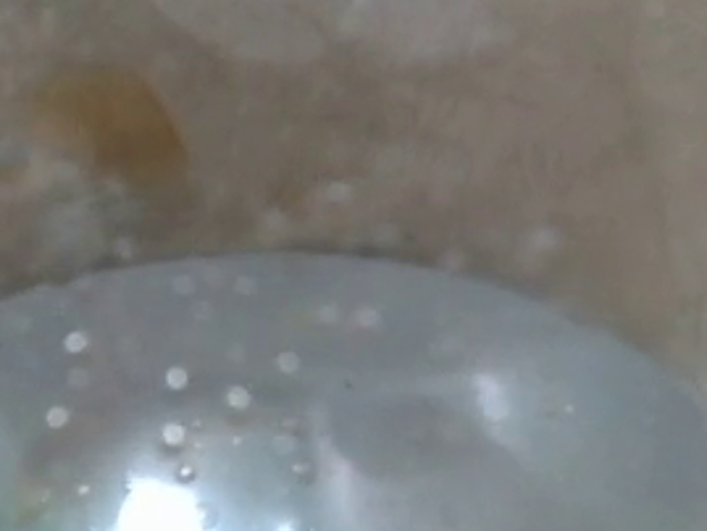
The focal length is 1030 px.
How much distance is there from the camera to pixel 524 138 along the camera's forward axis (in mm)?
80

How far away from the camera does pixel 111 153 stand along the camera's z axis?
0.077 m

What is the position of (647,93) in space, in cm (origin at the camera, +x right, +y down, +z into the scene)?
(2.2, -1.3, 7.9)

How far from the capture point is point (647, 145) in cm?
8.1

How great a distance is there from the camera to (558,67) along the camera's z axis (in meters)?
0.078

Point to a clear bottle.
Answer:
[198,211]

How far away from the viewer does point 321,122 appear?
3.07 inches

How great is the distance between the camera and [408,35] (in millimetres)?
75

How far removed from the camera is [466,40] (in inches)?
3.00

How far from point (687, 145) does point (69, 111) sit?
0.048 metres

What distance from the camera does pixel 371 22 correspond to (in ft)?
0.245

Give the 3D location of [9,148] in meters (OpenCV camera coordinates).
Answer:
(-0.026, -0.009, 0.076)
